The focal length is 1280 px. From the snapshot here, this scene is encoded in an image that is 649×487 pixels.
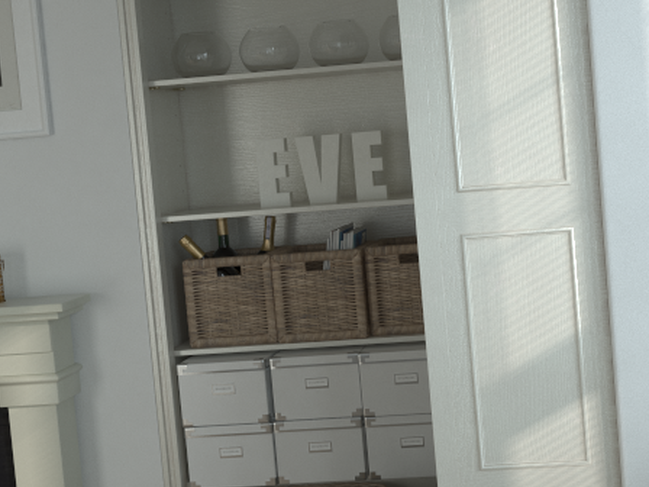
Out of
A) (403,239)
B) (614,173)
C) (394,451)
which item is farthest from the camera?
(403,239)

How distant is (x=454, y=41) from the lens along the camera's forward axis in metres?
2.71

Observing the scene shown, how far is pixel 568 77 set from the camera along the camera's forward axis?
2.66m

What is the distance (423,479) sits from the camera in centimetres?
421

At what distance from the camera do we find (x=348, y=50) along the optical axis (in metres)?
3.84

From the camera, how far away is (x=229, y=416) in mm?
3893

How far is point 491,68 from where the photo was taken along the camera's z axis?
2696 millimetres

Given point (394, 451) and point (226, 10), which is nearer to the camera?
point (394, 451)

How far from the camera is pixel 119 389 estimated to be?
399 cm

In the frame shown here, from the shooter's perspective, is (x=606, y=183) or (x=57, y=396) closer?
(x=606, y=183)

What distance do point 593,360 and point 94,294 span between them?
1787 mm

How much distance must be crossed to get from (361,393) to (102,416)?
80cm

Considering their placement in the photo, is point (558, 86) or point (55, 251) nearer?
point (558, 86)

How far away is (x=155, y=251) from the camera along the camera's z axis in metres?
3.92

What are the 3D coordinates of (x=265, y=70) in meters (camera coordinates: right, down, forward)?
(-0.17, -0.52, 3.91)

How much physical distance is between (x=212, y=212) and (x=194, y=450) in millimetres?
713

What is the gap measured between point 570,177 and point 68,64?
5.96 ft

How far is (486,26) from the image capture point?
269 cm

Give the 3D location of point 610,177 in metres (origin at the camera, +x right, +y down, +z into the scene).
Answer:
(0.59, -0.14, 2.63)

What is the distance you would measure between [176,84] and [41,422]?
1.07 metres

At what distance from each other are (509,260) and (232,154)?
1687mm

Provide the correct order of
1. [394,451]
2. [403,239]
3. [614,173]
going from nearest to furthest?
[614,173], [394,451], [403,239]

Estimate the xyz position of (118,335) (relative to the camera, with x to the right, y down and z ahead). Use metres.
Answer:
(-0.61, 0.27, 3.97)
